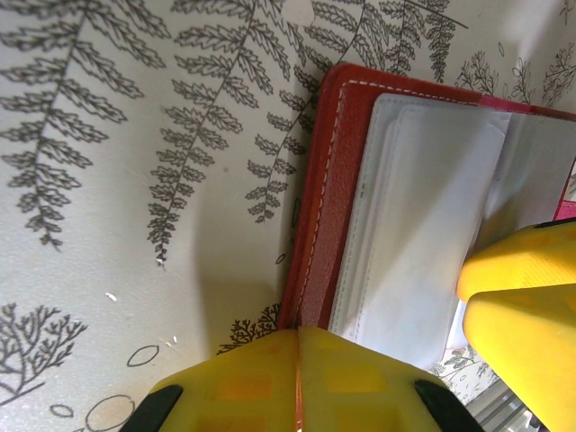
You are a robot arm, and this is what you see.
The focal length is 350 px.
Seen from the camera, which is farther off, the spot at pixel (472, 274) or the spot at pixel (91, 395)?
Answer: The spot at pixel (472, 274)
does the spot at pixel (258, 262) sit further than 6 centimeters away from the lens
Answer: Yep
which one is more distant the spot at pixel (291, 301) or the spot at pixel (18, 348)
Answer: The spot at pixel (291, 301)
